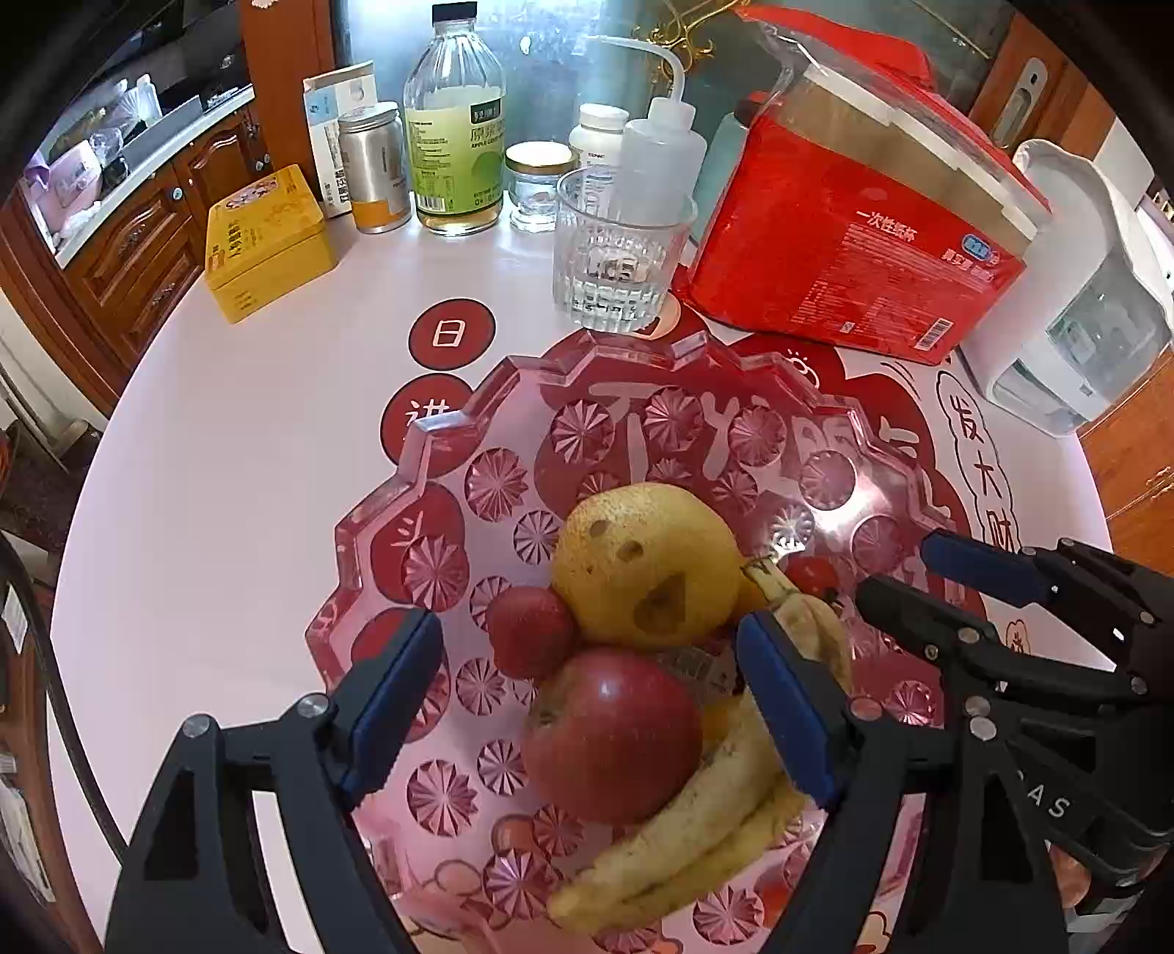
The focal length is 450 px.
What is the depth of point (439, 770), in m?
0.132
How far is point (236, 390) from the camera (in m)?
0.232
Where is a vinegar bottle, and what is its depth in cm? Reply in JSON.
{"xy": [456, 126], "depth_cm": 21.8}
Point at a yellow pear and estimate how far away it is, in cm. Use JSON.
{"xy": [644, 566], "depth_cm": 14.8}
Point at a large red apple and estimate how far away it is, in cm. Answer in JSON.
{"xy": [614, 734], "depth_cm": 12.0}
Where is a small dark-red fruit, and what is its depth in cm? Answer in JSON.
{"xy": [529, 630], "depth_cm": 15.1}
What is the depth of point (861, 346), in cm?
30.0
